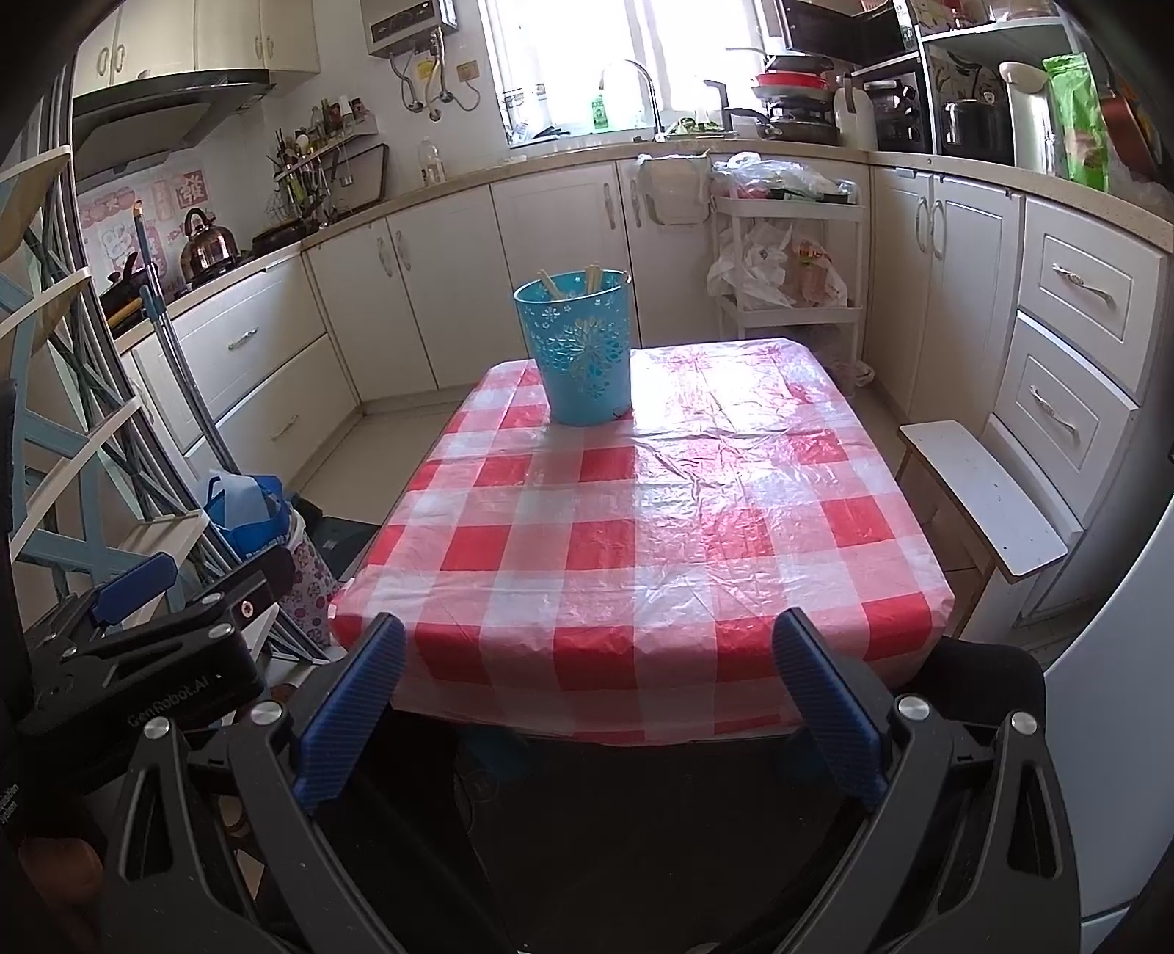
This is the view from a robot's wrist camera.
<question>I need the width of the blue cut-out basket seen at x=580, y=336. (Unit: centimeters)</question>
<answer>10.9</answer>
<question>Give me the range from the camera to the blue cut-out basket seen at x=580, y=336. (Unit: centimeters)</question>
<answer>44.3</answer>
